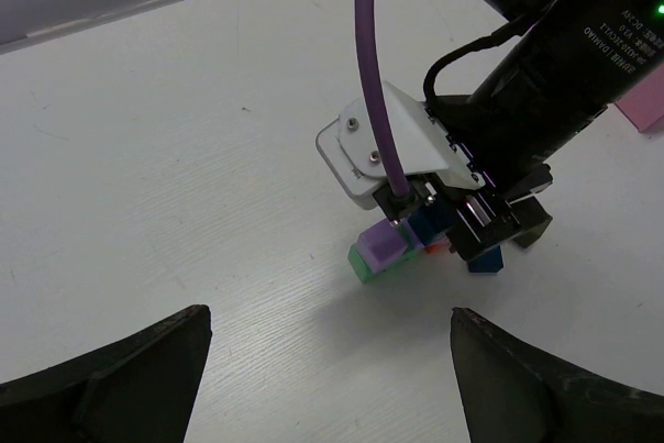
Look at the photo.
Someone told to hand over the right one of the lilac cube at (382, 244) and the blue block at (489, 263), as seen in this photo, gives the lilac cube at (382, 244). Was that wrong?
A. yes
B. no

A

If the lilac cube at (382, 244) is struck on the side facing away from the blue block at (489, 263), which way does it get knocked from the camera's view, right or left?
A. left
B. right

B

